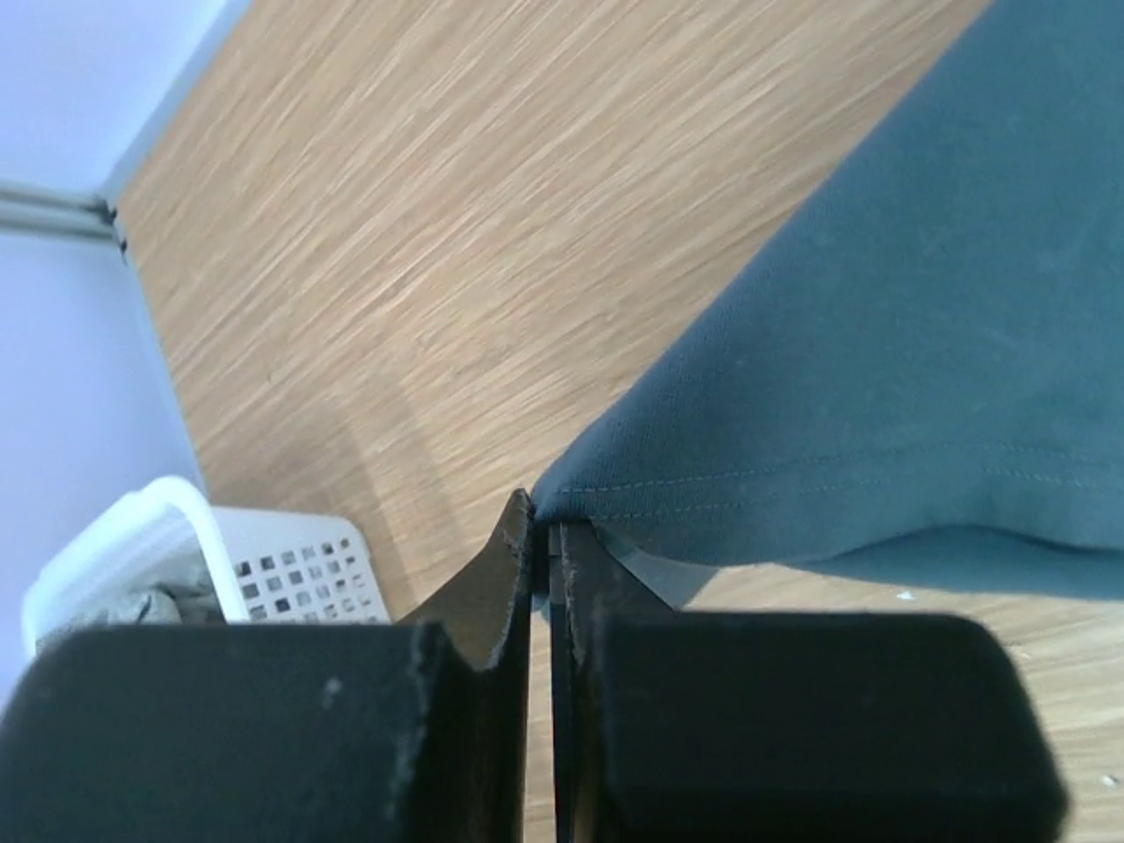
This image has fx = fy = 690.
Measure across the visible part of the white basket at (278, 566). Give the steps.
Real size ≈ 18.2 cm
Edge pixels: (43, 571), (363, 541)
Size in the image = √((363 - 43)² + (571 - 541)²) = 321 px
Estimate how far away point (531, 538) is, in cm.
11.7
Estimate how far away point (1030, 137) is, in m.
0.204
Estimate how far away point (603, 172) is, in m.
0.291
